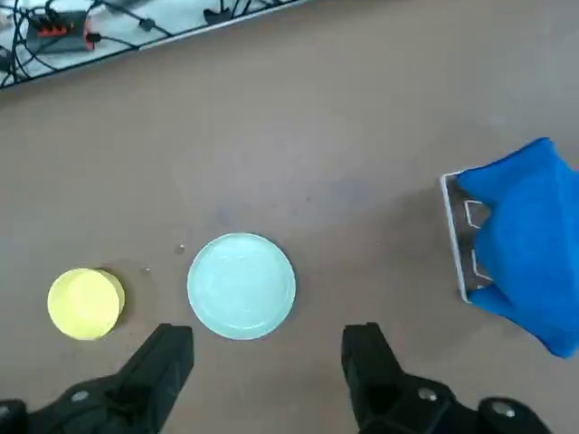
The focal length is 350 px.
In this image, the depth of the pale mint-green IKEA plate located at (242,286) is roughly 61.1 centimeters.
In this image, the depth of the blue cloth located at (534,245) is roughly 44.6 centimeters.
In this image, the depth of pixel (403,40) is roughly 58.2 centimeters.
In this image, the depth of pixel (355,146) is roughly 59.5 centimeters.
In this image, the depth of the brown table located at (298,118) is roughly 59.2 centimeters.
